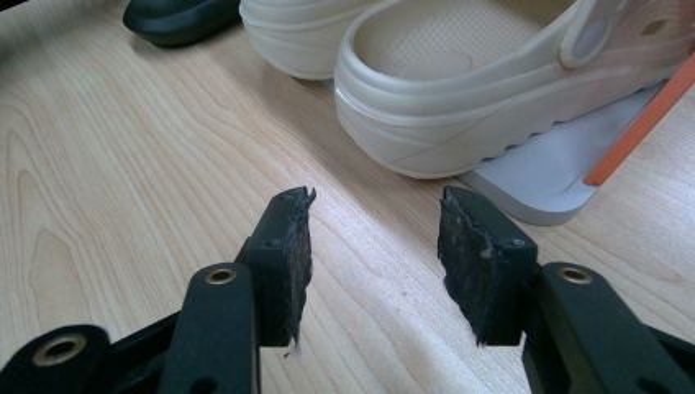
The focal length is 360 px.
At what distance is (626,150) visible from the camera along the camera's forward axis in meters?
0.156

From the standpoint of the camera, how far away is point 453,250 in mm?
94

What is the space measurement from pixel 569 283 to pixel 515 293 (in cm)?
1.1

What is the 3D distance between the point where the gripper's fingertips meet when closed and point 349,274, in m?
0.065

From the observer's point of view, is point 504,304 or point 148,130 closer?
point 504,304

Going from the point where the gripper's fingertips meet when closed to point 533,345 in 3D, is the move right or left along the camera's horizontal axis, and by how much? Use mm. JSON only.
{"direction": "right", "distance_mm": 28}

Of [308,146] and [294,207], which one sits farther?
[308,146]

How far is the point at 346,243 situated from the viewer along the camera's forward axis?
0.585ft

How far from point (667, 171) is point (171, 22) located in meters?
0.342

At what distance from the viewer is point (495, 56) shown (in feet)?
0.596

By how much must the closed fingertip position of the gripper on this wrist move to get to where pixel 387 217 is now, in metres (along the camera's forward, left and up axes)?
(0.072, -0.012, -0.004)

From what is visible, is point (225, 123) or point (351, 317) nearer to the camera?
point (351, 317)

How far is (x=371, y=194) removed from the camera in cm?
19.3

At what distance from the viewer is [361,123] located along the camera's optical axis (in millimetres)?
161

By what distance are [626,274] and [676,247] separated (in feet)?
0.094

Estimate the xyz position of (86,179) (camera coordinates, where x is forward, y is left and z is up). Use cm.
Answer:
(22.2, 16.4, 1.1)

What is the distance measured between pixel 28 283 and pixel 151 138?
0.343 ft

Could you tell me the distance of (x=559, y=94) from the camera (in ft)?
0.535

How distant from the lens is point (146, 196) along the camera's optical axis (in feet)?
0.687

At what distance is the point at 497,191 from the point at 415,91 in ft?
0.226

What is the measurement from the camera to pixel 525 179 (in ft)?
0.570

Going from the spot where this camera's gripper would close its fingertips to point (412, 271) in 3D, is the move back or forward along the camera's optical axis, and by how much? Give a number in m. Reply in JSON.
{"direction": "forward", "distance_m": 0.054}

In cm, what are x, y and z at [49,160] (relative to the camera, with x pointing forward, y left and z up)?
(23.5, 19.8, 2.4)

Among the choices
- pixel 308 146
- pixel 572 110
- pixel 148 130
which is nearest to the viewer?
pixel 572 110

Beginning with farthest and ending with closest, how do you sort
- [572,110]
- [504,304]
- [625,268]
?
[572,110] → [625,268] → [504,304]

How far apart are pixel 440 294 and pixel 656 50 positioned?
0.163 m

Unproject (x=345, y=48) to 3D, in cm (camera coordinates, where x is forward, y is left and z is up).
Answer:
(16.0, 0.1, 6.6)
